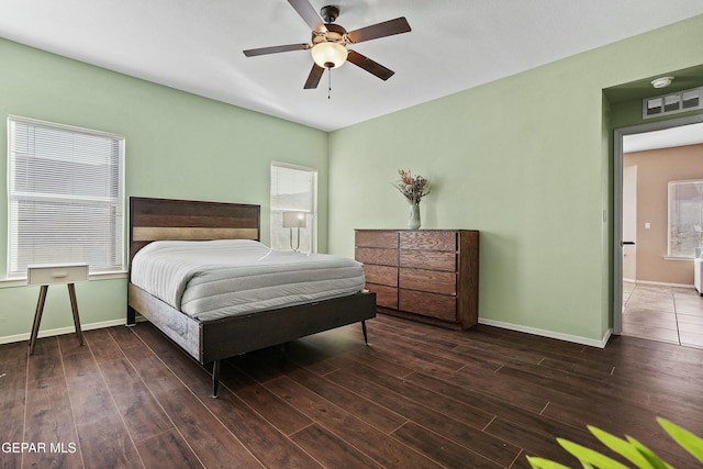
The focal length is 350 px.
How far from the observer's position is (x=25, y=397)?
7.07ft

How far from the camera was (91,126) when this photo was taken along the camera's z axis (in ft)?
11.5

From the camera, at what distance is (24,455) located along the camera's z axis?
1.63 meters

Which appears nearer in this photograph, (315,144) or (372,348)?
(372,348)

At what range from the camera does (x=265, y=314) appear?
2445 millimetres

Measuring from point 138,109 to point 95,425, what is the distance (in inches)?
125

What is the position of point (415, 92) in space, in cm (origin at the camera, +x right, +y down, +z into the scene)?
(76, -167, 411)

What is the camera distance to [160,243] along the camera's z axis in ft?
11.9

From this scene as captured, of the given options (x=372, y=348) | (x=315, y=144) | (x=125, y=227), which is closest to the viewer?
(x=372, y=348)

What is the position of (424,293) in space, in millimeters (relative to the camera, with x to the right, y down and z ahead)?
(803, 652, 3832)

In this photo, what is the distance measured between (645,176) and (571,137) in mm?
4644

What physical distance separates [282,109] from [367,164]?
140 cm

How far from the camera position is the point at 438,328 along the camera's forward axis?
12.1 feet

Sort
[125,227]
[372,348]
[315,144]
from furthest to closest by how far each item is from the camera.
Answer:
[315,144], [125,227], [372,348]

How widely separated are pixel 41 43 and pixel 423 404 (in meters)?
4.31

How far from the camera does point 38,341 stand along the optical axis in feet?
10.4

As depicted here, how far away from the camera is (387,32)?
232 centimetres

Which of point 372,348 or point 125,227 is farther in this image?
point 125,227

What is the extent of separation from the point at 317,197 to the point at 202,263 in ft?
10.4

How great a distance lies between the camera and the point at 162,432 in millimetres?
1813

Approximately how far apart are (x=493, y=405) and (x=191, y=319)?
6.41ft

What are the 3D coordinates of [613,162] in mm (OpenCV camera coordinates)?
(2621, -725, 3488)

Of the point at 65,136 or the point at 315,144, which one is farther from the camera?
the point at 315,144
